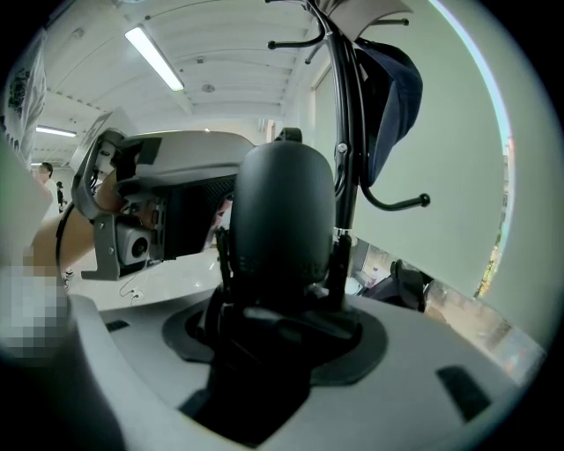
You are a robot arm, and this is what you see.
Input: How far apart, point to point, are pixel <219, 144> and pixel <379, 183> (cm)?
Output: 95.8 centimeters
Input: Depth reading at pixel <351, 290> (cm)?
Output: 91.5 centimeters
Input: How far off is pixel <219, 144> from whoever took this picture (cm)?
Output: 6.4 centimeters
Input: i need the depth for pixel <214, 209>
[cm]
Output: 10.4 centimeters
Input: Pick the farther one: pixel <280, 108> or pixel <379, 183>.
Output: Pixel <280, 108>
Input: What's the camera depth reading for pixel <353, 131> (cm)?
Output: 14.4 centimeters
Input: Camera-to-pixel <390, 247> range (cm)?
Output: 63.6 centimeters
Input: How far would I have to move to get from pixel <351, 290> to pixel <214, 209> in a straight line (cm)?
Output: 115.7 centimeters
